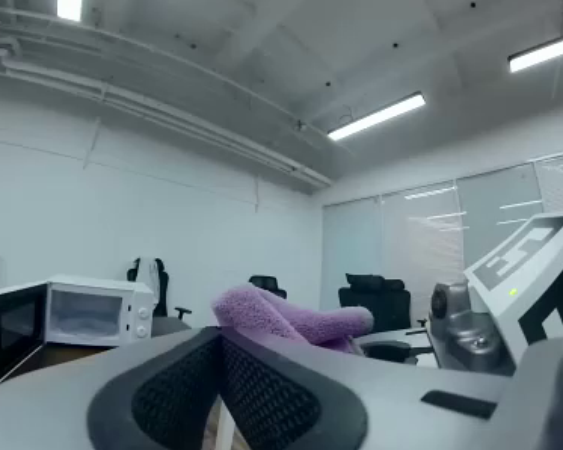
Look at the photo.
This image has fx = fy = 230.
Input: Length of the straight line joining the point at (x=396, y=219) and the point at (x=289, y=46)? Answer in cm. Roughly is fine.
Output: 284cm.
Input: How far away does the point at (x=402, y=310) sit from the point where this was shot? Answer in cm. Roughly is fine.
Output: 284cm.
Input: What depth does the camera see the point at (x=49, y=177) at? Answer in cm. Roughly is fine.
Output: 156cm.
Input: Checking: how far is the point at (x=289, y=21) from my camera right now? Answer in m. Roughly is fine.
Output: 2.16m.
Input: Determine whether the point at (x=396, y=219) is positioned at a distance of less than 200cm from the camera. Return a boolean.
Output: False
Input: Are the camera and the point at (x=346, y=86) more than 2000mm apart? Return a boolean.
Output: True
